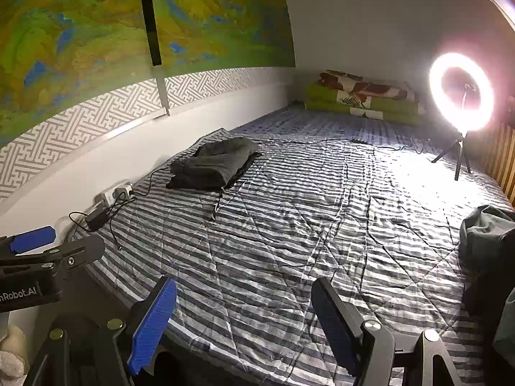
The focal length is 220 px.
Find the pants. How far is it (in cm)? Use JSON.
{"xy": [213, 166], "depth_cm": 59.3}
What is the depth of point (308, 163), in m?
0.649
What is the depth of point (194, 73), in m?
0.745
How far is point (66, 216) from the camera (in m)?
0.530
